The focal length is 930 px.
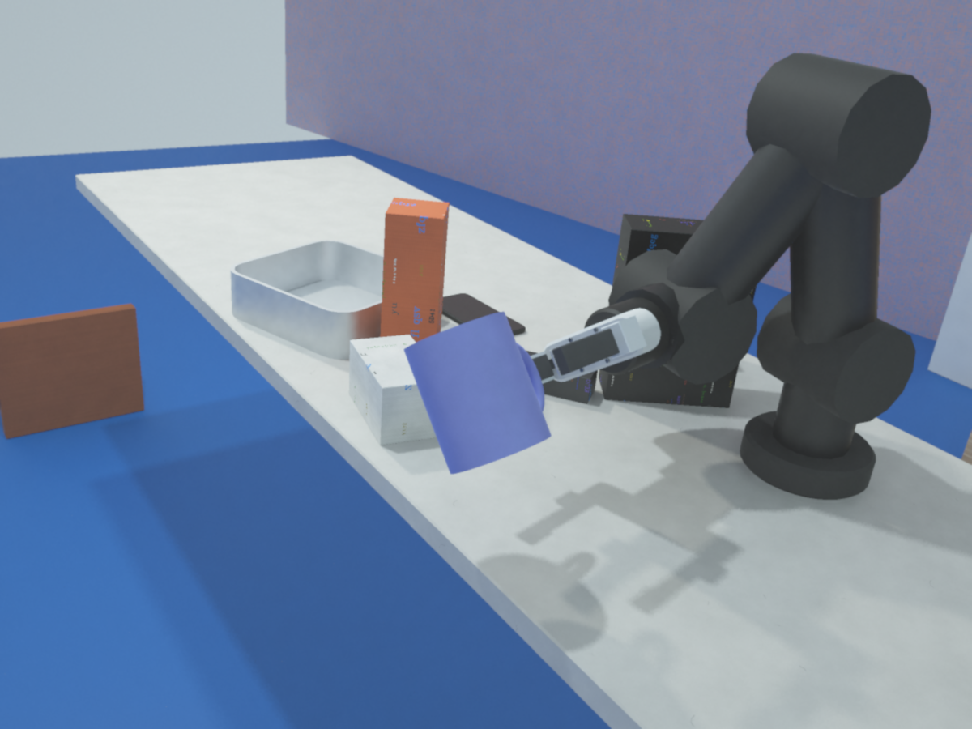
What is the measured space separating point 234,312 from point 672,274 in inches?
25.06

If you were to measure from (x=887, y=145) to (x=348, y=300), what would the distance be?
0.80 m

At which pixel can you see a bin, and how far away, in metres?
(317, 283), 1.422 metres

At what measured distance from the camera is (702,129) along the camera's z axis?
4044 millimetres

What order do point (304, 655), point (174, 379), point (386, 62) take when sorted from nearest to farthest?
point (304, 655) → point (174, 379) → point (386, 62)

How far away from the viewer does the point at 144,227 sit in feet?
5.25

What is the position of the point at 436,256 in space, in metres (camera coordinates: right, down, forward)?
(-0.059, -0.130, 1.109)

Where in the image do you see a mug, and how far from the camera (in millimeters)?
(479, 392), 731 millimeters

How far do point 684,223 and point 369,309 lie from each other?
1.339ft

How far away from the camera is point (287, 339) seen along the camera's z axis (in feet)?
4.04

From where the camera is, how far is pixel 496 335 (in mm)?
744

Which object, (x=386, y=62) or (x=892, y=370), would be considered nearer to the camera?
(x=892, y=370)

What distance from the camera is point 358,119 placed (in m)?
5.62

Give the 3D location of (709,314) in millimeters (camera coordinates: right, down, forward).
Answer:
(223, -50, 924)

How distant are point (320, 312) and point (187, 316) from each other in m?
2.19

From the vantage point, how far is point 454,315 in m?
1.34

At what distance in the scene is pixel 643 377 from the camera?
1.14m

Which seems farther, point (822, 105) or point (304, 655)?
point (304, 655)

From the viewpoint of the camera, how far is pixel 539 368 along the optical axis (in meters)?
0.90
